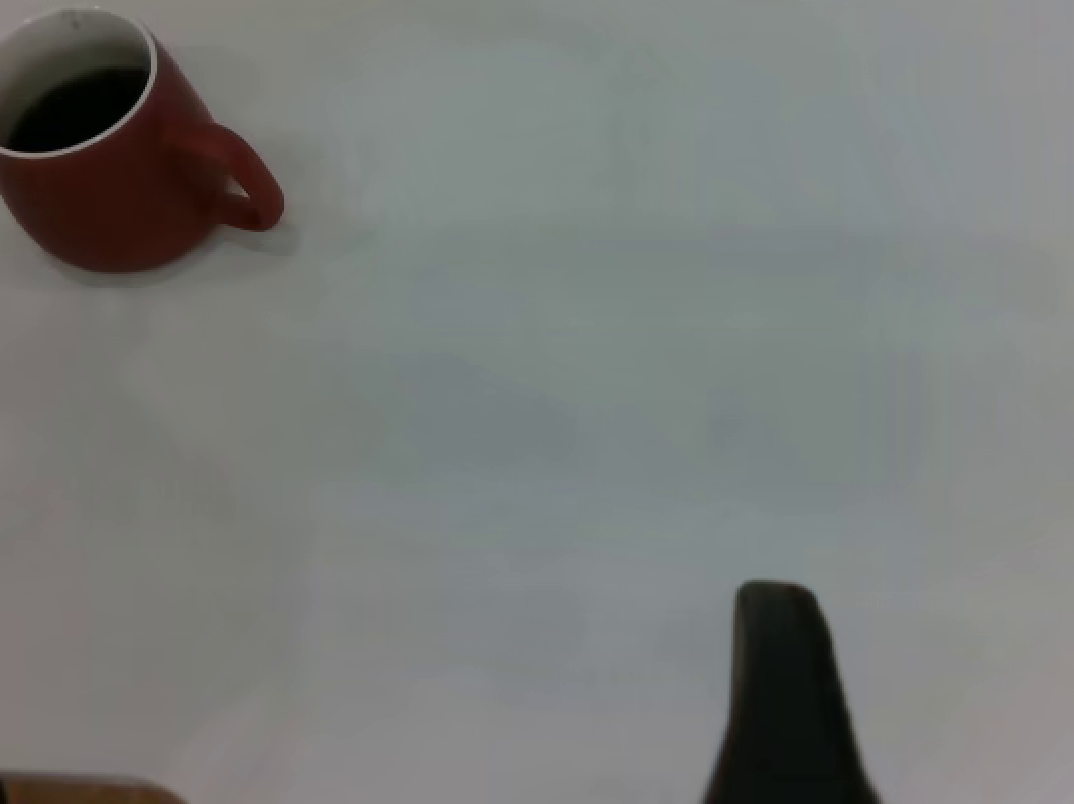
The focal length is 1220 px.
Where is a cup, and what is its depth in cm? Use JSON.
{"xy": [127, 198], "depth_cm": 52.6}
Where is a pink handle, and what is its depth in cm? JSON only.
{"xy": [212, 144], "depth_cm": 51.9}
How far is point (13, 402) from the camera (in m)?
0.542
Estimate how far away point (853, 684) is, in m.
0.476
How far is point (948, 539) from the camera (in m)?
0.503
